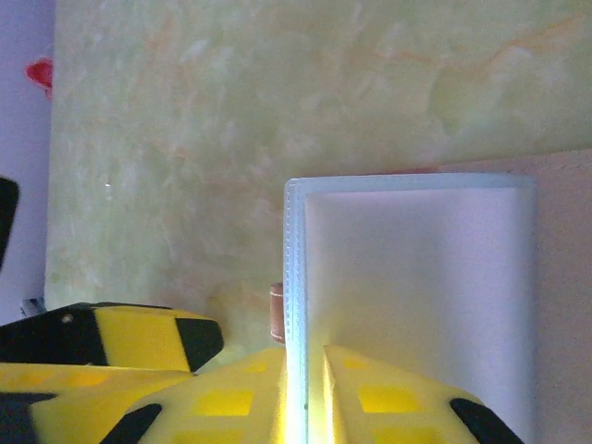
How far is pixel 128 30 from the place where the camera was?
26.3 centimetres

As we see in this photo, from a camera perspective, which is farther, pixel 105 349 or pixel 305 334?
pixel 105 349

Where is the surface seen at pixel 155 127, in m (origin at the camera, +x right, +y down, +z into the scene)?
(-0.094, -0.063, 0.236)

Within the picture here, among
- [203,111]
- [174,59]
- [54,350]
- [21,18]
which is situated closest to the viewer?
[54,350]

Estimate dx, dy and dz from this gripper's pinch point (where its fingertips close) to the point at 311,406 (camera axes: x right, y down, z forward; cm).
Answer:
(0.2, 1.4, 0.5)

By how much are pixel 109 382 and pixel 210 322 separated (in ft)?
0.300

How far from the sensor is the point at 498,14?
0.100m

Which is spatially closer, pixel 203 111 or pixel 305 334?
pixel 305 334

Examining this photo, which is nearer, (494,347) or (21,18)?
(494,347)

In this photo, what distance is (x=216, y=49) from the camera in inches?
7.45

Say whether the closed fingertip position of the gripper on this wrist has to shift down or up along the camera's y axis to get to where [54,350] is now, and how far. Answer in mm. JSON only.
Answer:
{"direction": "down", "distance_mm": 23}

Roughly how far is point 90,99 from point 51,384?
12.00 inches

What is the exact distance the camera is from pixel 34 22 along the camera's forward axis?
1.510 ft

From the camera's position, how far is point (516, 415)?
0.290 ft

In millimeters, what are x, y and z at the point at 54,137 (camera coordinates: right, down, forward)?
(-275, -96, 401)

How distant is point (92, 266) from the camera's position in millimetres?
322

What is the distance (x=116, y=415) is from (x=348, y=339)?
6.1 centimetres

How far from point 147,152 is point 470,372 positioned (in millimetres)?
229

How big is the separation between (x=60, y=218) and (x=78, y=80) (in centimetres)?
14.9

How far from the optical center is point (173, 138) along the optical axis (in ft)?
0.724

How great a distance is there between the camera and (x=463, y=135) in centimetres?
10.6

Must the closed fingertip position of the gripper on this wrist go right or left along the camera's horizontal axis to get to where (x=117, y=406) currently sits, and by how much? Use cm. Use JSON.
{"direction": "left", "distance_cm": 4.4}

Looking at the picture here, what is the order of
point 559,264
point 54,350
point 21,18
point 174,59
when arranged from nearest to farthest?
1. point 559,264
2. point 54,350
3. point 174,59
4. point 21,18

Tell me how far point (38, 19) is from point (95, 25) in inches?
9.52

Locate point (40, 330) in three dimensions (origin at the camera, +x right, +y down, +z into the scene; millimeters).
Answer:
(-117, 49, 161)

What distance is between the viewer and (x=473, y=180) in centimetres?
8.8

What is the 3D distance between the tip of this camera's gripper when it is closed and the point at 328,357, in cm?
1.3
